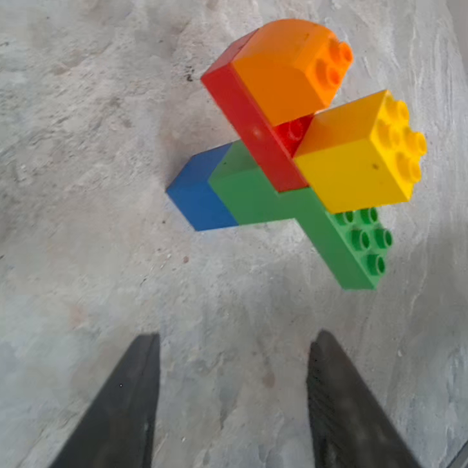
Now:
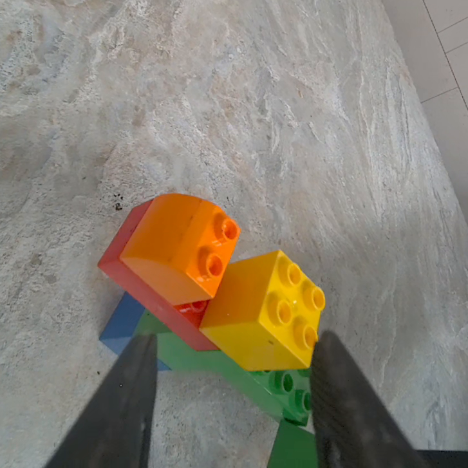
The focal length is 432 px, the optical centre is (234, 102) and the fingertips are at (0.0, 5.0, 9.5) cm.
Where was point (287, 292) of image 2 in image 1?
[394, 124]
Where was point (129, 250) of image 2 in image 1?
[243, 57]
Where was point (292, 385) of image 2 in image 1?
[368, 244]
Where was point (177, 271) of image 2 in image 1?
[297, 73]
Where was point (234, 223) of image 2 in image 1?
[348, 49]
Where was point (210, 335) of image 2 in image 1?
[303, 165]
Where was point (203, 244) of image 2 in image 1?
[320, 57]
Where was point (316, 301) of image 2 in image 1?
[421, 142]
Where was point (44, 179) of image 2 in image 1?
[125, 31]
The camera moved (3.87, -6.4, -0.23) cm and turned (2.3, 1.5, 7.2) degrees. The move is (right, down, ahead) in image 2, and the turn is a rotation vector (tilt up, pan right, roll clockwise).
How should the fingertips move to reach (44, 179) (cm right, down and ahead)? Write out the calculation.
In image 1: (125, 31)
Lens distortion: small, but non-square pixels can throw off triangulation
Estimated depth ≈ 25.9 cm
Right of the camera ≈ -11.4 cm
Down from the camera ≈ 4.3 cm
From the fingertips = (right, down, depth) - fingertips = (-11.4, 4.3, 25.9) - (0.0, 5.0, 9.5) = (-11.4, -0.7, 16.4) cm
Is that point where the fingertips would close? no
